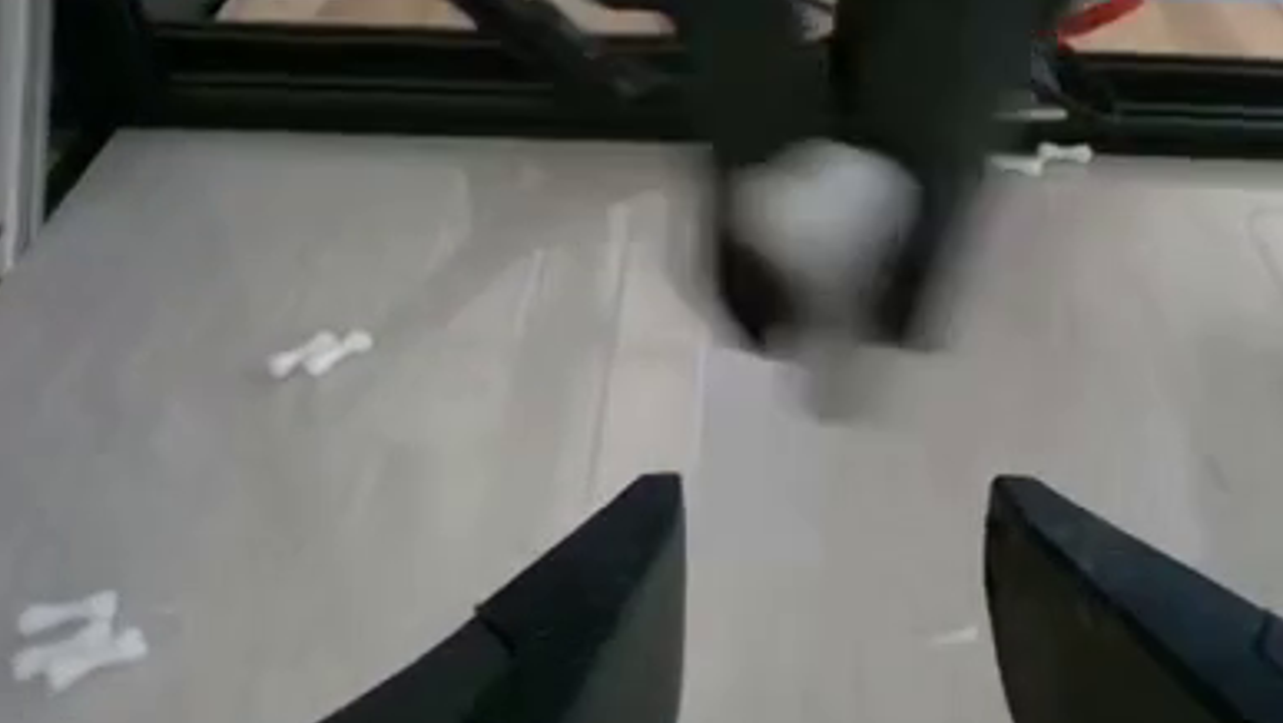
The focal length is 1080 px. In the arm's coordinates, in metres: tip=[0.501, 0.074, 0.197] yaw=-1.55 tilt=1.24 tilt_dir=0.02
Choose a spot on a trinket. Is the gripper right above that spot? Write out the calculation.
Trinket: at (817, 213)
Spot straight below the gripper: (863, 534)
Error right in the picture: about -0.007 m
Error up in the picture: about -0.011 m, after correcting for the viewing angle (in raw pixels, the point is above the landing spot)
Picture right, in the arm's axes = (cos(yaw), sin(yaw)) = (cos(-1.55), sin(-1.55)) = (0.021, -1.000)
Picture up, in the arm's axes = (-sin(yaw), cos(yaw)) = (1.000, 0.021)
Move = error right * picture right + error up * picture up = -0.007 * (0.021, -1.000) + (-0.011) * (1.000, 0.021) = (-0.011, 0.007) m
Target = tip + move = (0.501, 0.074) + (-0.011, 0.007) = (0.490, 0.081) m
Distance to move = sqrt((-0.011)^2 + 0.007^2) = 0.013 m
Lined up (within 0.02 m)? 0.013 < 0.02, so yes
